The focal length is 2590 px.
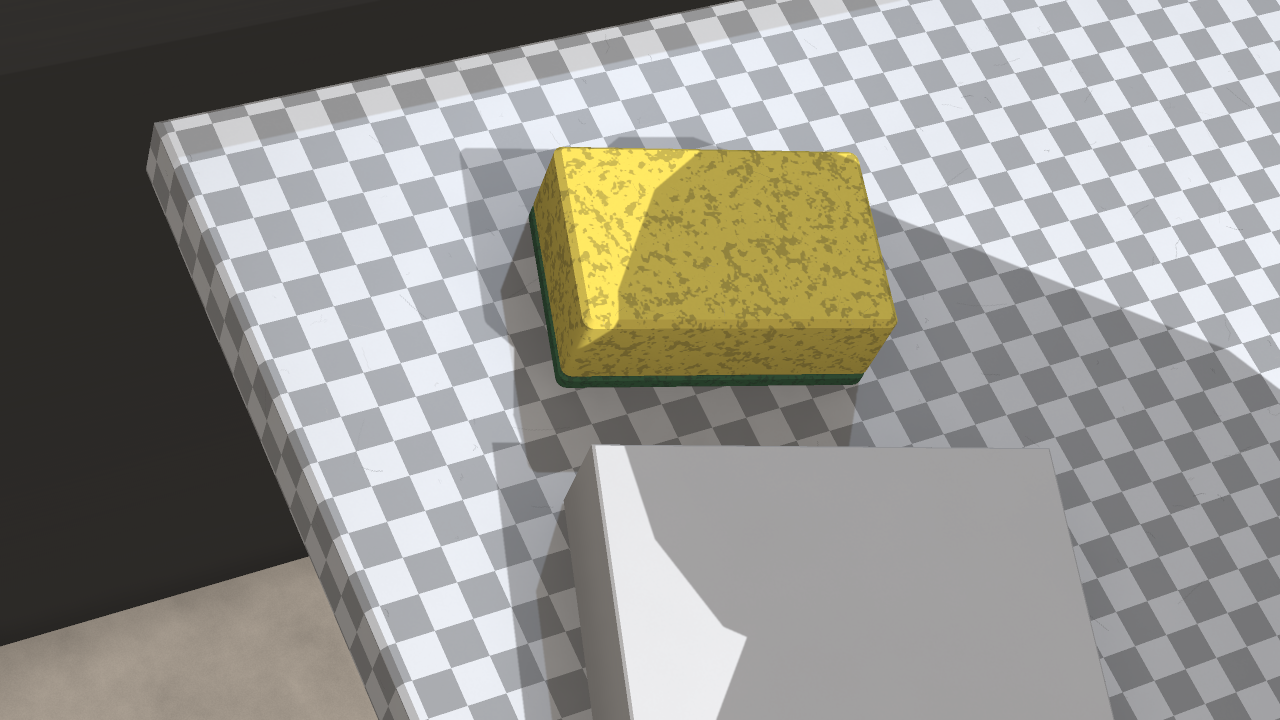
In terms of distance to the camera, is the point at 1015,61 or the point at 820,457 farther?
the point at 1015,61

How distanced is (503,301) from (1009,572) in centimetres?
17.7

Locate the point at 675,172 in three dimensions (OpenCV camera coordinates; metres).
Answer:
(0.011, -0.058, 0.800)

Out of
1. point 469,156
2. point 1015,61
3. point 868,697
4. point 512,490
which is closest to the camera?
point 868,697

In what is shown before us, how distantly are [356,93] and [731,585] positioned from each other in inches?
8.42

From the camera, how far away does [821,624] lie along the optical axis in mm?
733

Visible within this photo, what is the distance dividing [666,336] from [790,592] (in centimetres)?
9.0

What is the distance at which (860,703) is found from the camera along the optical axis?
72.3cm

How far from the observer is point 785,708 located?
71.6cm

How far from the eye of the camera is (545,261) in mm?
804

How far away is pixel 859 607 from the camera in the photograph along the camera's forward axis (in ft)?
2.424

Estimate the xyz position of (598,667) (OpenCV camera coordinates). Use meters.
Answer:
(-0.012, 0.087, 0.734)

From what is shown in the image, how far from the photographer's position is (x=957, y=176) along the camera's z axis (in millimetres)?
879

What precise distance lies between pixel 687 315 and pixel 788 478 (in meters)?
0.059

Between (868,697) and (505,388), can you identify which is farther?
(505,388)

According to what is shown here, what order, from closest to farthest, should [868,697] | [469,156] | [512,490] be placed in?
1. [868,697]
2. [512,490]
3. [469,156]

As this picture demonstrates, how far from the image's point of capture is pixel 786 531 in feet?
2.446

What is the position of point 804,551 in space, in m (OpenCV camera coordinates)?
(0.047, 0.055, 0.744)

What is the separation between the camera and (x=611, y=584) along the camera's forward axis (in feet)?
2.371

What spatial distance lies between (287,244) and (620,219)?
103mm

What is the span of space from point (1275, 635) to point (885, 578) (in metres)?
0.149

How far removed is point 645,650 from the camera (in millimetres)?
714
